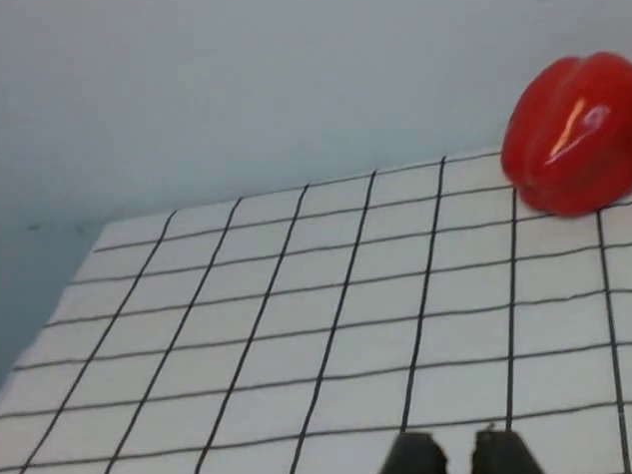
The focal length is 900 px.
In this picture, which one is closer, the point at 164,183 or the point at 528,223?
the point at 528,223

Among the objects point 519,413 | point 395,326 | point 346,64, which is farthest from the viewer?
point 346,64

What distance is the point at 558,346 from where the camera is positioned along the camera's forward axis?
387mm

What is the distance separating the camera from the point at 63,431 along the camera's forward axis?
1.479 feet

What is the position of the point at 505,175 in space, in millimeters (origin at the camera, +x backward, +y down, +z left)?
(-489, -34, -104)

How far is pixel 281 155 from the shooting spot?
2.001 feet

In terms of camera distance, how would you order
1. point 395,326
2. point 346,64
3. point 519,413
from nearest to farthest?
point 519,413 → point 395,326 → point 346,64

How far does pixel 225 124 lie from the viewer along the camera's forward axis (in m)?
0.604

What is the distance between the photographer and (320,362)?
1.422 feet

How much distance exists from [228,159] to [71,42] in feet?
0.382

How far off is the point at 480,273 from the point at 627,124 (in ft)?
0.364

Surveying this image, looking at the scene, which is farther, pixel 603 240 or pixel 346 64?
pixel 346 64

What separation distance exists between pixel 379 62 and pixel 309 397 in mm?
243

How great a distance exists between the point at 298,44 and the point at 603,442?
330 millimetres

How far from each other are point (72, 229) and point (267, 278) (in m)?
0.210

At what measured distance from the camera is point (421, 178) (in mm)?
558

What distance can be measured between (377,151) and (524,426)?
0.280 metres

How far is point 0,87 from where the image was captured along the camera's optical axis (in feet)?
1.997

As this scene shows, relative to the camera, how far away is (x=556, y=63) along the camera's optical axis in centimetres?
49.8

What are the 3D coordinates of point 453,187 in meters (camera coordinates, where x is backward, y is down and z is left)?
(-0.538, -0.030, -0.082)

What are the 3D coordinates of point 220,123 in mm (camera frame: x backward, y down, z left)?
(-604, -74, 61)

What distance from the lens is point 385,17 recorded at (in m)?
0.552
